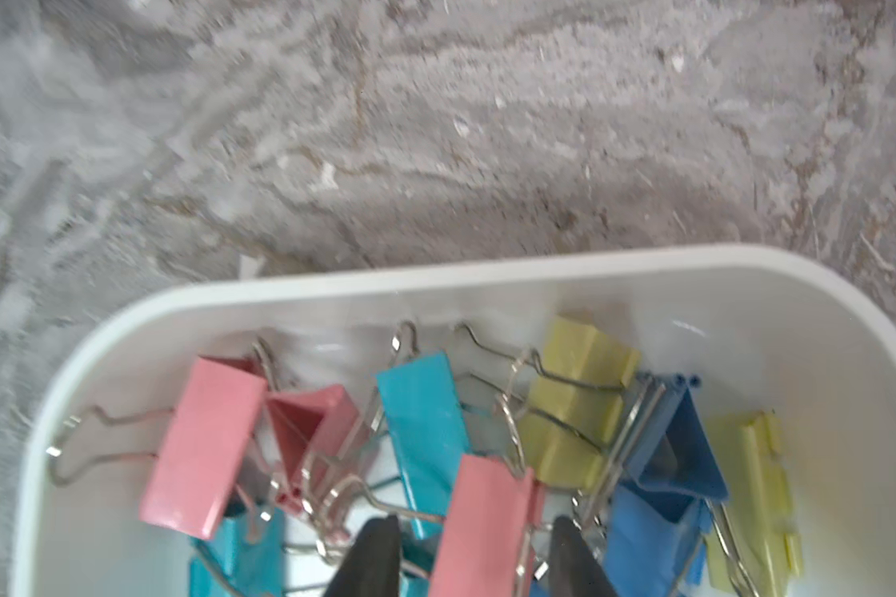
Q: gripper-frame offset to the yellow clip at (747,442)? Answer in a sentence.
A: It's 9.3 cm to the right, 5.3 cm down and 7.4 cm forward in the gripper's frame.
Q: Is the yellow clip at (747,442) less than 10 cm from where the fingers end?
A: no
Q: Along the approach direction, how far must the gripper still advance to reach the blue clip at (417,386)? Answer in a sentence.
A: Looking down the gripper's axis, the fingertips are behind the blue clip at (417,386) by 7.6 cm.
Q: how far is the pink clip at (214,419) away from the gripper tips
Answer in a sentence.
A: Measured at the fingertips, my distance to the pink clip at (214,419) is 11.8 cm.
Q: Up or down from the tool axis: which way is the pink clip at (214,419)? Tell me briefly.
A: You'd move down.
